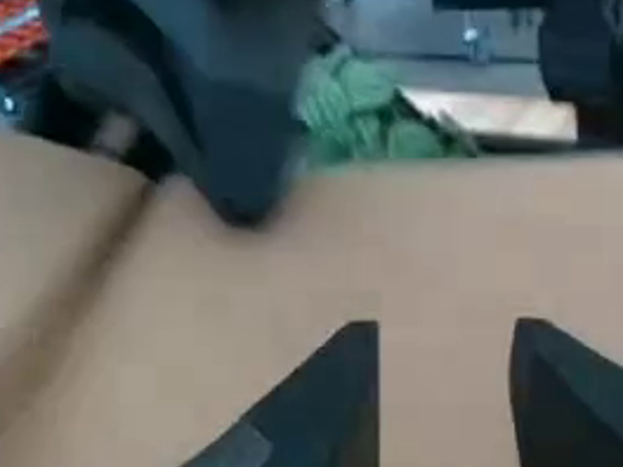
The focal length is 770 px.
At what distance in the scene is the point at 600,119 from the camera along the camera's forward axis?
553mm

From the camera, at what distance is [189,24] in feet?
0.65

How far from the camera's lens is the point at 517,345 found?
0.10 meters

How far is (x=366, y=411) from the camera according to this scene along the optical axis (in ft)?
0.27
